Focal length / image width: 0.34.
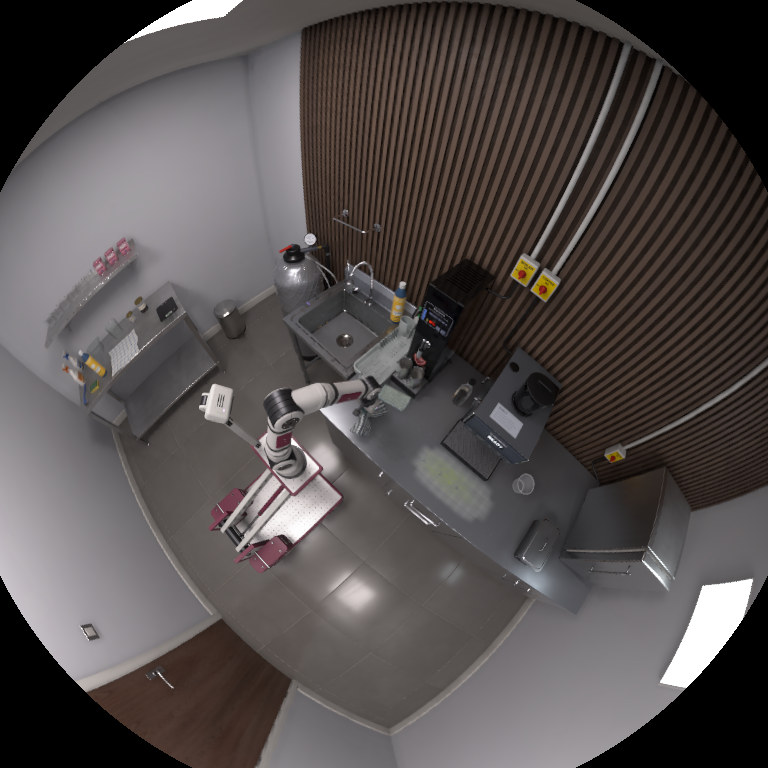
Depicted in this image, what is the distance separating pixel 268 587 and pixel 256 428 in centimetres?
133.8

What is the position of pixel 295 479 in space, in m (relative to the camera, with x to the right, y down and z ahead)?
(-0.423, 0.456, 1.129)

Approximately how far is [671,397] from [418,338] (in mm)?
1236

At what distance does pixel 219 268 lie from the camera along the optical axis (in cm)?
194.9

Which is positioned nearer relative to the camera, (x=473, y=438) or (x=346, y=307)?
(x=473, y=438)

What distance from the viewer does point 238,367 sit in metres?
2.252

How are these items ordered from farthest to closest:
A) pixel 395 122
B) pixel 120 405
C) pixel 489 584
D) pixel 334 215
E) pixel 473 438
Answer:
pixel 120 405, pixel 489 584, pixel 334 215, pixel 473 438, pixel 395 122

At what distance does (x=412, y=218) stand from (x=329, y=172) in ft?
2.089

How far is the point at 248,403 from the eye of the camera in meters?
2.099

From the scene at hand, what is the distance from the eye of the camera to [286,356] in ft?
7.742

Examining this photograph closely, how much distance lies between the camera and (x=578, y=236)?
0.598 m

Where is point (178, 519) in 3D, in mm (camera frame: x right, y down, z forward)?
(-1775, 1171, 1517)

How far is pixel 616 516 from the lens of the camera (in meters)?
0.765

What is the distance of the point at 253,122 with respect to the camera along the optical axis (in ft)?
3.526

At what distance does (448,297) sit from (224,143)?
2124 millimetres

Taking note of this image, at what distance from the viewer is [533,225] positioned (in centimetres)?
72.1

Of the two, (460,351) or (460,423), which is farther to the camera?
(460,351)

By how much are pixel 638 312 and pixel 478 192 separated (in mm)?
767

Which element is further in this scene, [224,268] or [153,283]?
[224,268]

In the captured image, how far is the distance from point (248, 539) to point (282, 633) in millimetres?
1067

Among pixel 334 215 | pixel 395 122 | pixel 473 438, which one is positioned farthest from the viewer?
pixel 334 215

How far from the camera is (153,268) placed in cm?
136.9

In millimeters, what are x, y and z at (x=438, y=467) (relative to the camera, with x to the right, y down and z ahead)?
(262, 402, 1182)
